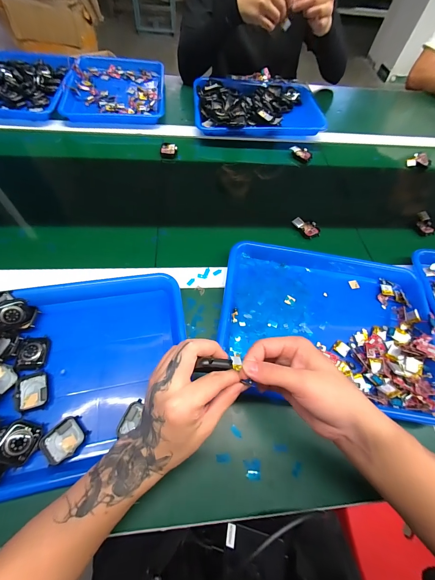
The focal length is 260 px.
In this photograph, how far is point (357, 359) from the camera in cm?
38.0

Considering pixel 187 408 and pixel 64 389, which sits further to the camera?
pixel 64 389

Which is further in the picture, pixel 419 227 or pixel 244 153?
pixel 244 153

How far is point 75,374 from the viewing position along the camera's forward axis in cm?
34.6

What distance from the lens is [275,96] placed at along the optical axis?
67.9cm

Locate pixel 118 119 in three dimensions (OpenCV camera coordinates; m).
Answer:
(-0.243, -0.417, 0.627)

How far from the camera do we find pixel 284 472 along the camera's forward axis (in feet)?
1.028

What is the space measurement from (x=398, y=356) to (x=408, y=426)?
3.85 inches

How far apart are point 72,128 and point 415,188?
49.04 inches

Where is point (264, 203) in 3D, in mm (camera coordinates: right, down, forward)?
(180, -329, 974)

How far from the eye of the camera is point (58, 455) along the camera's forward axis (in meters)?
0.293

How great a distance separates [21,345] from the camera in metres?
0.343

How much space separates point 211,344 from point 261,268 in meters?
0.235

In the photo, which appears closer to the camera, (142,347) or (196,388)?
(196,388)

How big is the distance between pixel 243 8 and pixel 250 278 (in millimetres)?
610

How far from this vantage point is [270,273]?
444mm

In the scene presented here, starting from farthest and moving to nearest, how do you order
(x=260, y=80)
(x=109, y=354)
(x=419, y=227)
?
1. (x=260, y=80)
2. (x=419, y=227)
3. (x=109, y=354)

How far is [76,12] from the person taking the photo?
130.0cm

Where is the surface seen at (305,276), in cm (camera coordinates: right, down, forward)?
(15.5, -2.4, 44.8)

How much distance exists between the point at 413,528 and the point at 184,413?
0.272m

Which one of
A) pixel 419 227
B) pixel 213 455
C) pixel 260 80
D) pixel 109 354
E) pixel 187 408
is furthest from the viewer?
pixel 260 80

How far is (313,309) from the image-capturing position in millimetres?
417

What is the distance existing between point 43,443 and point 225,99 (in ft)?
2.507
